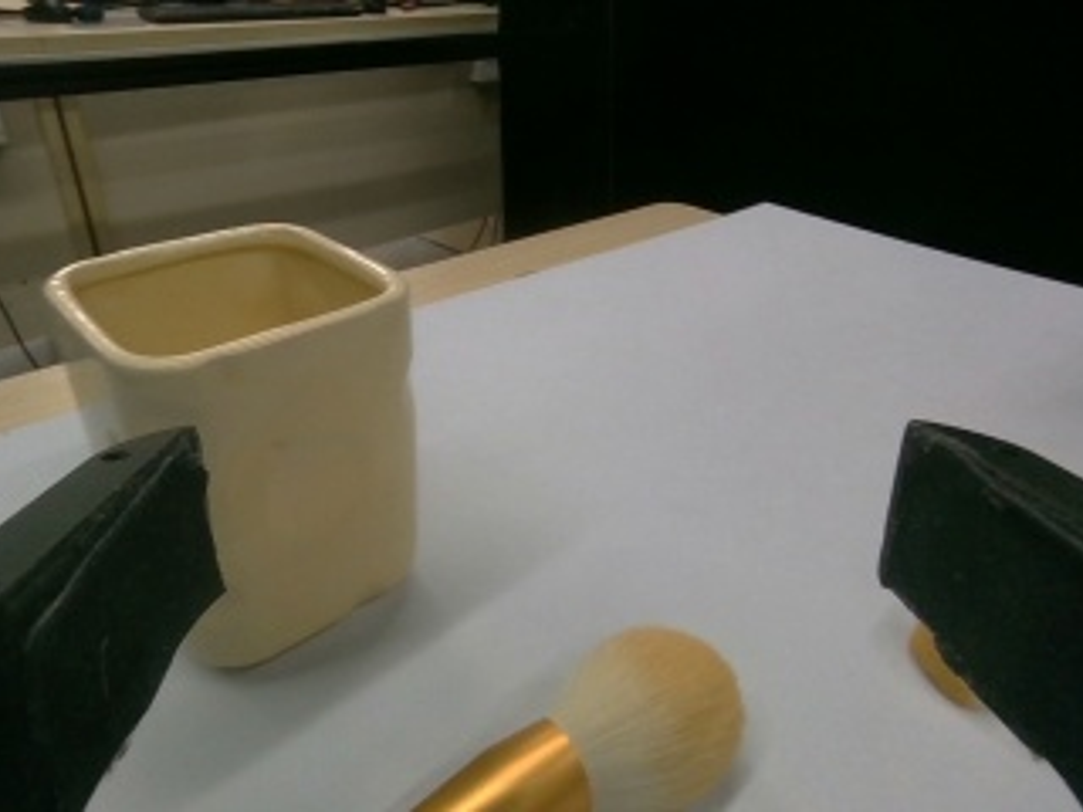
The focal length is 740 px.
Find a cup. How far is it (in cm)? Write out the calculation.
Pixel: (275, 299)
Endpoints: (199, 239), (359, 605)
Size in the image = √((359 - 199)² + (605 - 239)²) = 399 px
True size ≈ 12.7 cm
Distance = focal length × true size / size in the image = 740 × 12.7 / 399 = 23.6 cm
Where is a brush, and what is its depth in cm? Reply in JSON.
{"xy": [631, 749], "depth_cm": 17.4}
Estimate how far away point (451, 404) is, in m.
0.357
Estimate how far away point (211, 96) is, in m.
1.383
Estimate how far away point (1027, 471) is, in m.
0.075
